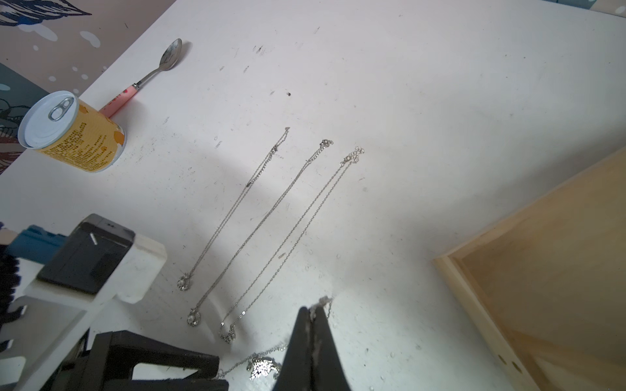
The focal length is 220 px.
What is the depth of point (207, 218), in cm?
24.9
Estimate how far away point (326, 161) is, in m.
0.249
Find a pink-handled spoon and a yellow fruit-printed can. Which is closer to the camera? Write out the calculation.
Pink-handled spoon: at (172, 53), depth ≈ 34.3 cm
Yellow fruit-printed can: at (64, 129), depth ≈ 24.6 cm
Depths: 24.6 < 34.3
Closer: yellow fruit-printed can
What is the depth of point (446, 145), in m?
0.232
